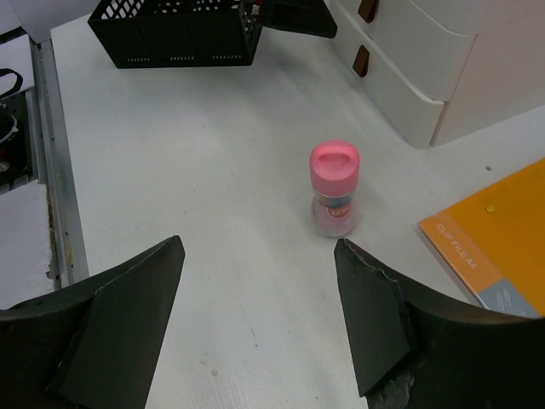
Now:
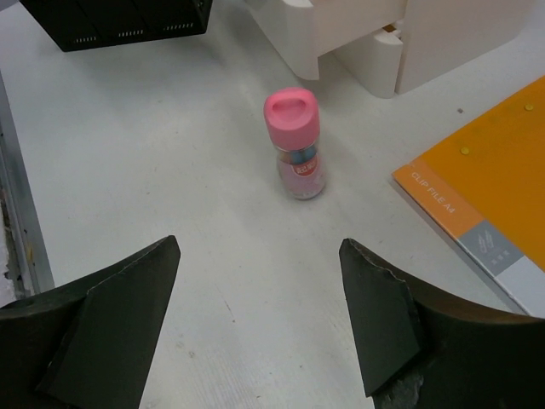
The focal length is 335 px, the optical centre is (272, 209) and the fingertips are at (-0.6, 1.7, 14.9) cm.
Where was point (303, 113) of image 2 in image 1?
[346, 166]
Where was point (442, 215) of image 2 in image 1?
[463, 268]
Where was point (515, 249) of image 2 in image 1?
[532, 311]
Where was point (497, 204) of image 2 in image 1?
[518, 264]
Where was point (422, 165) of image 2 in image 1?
[448, 218]
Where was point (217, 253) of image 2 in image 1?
[246, 279]
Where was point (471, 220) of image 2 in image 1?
[491, 277]
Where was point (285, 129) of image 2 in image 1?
[328, 178]
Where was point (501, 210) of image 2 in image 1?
[521, 270]
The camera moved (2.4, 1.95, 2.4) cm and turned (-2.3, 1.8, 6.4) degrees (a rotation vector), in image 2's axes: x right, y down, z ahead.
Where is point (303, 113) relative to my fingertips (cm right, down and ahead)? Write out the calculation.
Match in image 1: (346, 166)
Lens distortion: small
Corrected for the turn = (346, 166) rotated by (2.3, -1.8, -6.4) degrees = (330, 145)
Disparity in y = 145 − 113 = 32 px
Pixels from centre = 145 − 209 = -64 px
Depth = (focal length × move down − pixels from centre × move ahead) / disparity = (335 × 1.95 − (-64) × 2.4) / 32 = (653.25 − (-153.6)) / 32 = 806.85 / 32 = 25.2 cm
Right of the camera = (x − centre x) × depth / focal length = (303 − 272) × 25.2 / 335 = 2.3 cm
Down from the camera = (y − centre y) × depth / focal length = (113 − 209) × 25.2 / 335 = -7.2 cm
From the fingertips = (right, down, depth) − fingertips = (2.3, -7.2, 25.2) − (-0.6, 1.7, 14.9) = (2.9, -8.9, 10.3) cm
Between the fingers? no
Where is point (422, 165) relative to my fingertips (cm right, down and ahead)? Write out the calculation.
Match in image 1: (448, 218)
Lens distortion: small
Corrected for the turn = (448, 218) rotated by (2.3, -1.8, -6.4) degrees = (434, 186)
Disparity in y = 186 − 165 = 21 px
Pixels from centre = 186 − 209 = -23 px
Depth = (focal length × move down − pixels from centre × move ahead) / disparity = (335 × 1.95 − (-23) × 2.4) / 21 = (653.25 − (-55.2)) / 21 = 708.45 / 21 = 33.7 cm
Right of the camera = (x − centre x) × depth / focal length = (422 − 272) × 33.7 / 335 = 15.1 cm
Down from the camera = (y − centre y) × depth / focal length = (165 − 209) × 33.7 / 335 = -4.4 cm
From the fingertips = (right, down, depth) − fingertips = (15.1, -4.4, 33.7) − (-0.6, 1.7, 14.9) = (15.7, -6.1, 18.8) cm
Between the fingers? no
